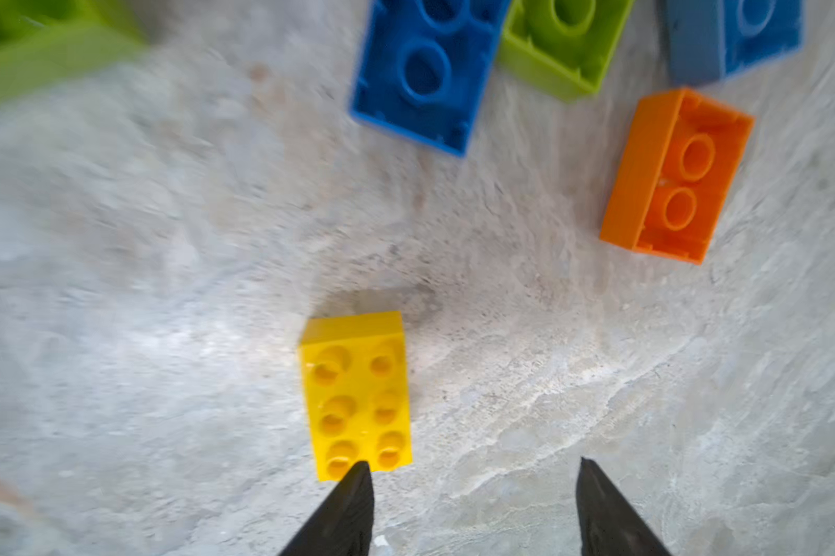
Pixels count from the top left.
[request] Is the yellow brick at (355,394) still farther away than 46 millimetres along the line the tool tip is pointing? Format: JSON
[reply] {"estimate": false}
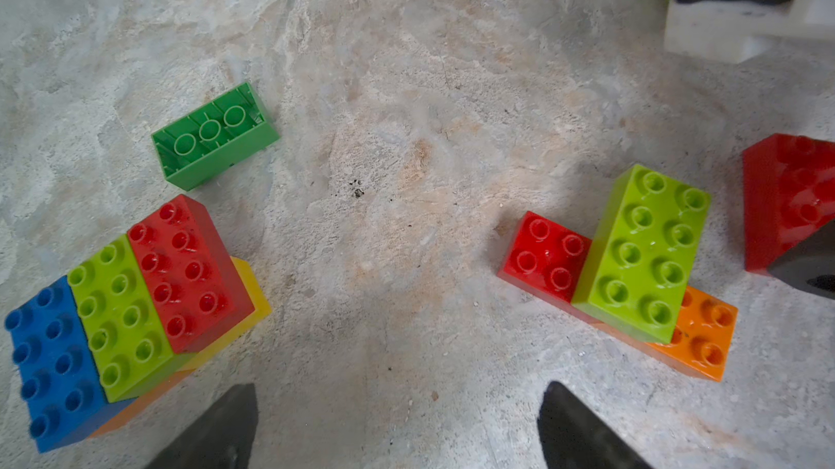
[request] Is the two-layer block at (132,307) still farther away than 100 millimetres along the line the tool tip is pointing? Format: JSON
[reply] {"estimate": false}
